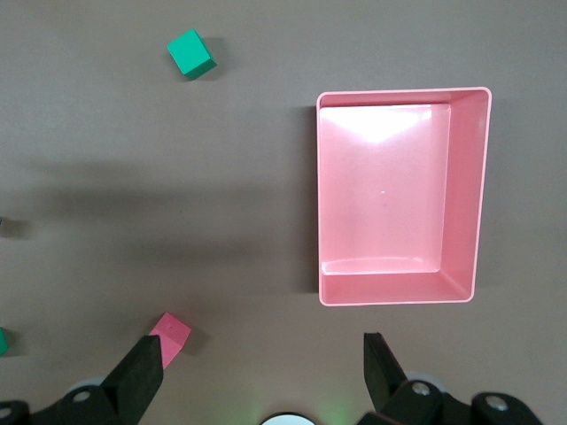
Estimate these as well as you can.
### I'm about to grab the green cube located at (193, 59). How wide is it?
4.9 centimeters

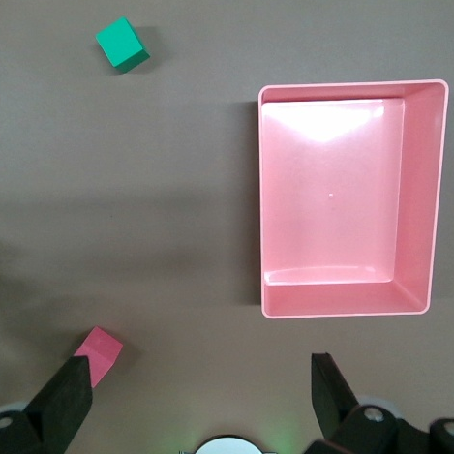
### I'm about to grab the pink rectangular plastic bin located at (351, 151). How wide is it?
25.2 centimeters

